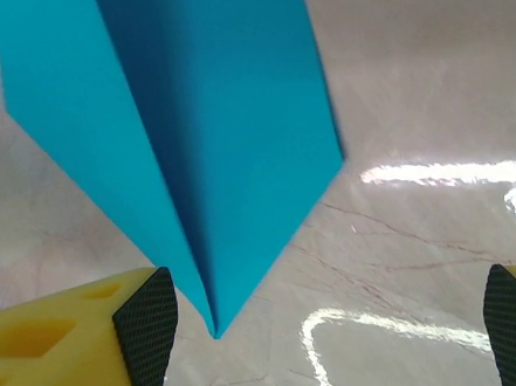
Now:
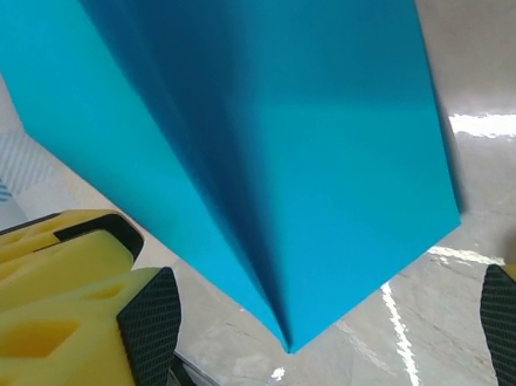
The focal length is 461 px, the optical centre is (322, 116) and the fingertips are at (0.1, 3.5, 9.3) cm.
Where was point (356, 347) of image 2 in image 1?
[272, 313]
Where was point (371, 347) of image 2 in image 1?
[284, 308]
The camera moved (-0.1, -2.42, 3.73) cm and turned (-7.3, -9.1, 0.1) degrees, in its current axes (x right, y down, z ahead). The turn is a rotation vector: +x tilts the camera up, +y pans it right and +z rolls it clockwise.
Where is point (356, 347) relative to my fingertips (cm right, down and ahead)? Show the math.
Match in image 1: (272, 313)
Lens distortion: small
Without the rotation = (272, 313) rotated by (7.3, 9.1, -0.1) degrees = (346, 246)
Parallax in y = 246 − 347 = -101 px
Pixels from centre = 246 − 116 = 130 px
Depth = (focal length × move down − pixels from centre × move ahead) ÷ parallax = (461 × (-2.42) − 130 × 3.73) ÷ (-101) = (-1115.62 − 484.9) ÷ (-101) = -1600.52 ÷ (-101) = 15.8 cm
Right of the camera = (x − centre x) × depth ÷ focal length = (356 − 322) × 15.8 ÷ 461 = 1.2 cm
Down from the camera = (y − centre y) × depth ÷ focal length = (347 − 116) × 15.8 ÷ 461 = 7.9 cm
From the fingertips = (right, down, depth) − fingertips = (1.2, 7.9, 15.8) − (0.1, 3.5, 9.3) = (1.1, 4.4, 6.5) cm
Between the fingers? no
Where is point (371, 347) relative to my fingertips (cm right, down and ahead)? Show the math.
Match in image 1: (284, 308)
Lens distortion: small
Without the rotation = (284, 308) rotated by (7.3, 9.1, -0.1) degrees = (358, 242)
Parallax in y = 242 − 347 = -105 px
Pixels from centre = 242 − 116 = 126 px
Depth = (focal length × move down − pixels from centre × move ahead) ÷ parallax = (461 × (-2.42) − 126 × 3.73) ÷ (-105) = (-1115.62 − 469.98) ÷ (-105) = -1585.6 ÷ (-105) = 15.1 cm
Right of the camera = (x − centre x) × depth ÷ focal length = (371 − 322) × 15.1 ÷ 461 = 1.6 cm
Down from the camera = (y − centre y) × depth ÷ focal length = (347 − 116) × 15.1 ÷ 461 = 7.6 cm
From the fingertips = (right, down, depth) − fingertips = (1.6, 7.6, 15.1) − (0.1, 3.5, 9.3) = (1.5, 4.1, 5.8) cm
Between the fingers? no
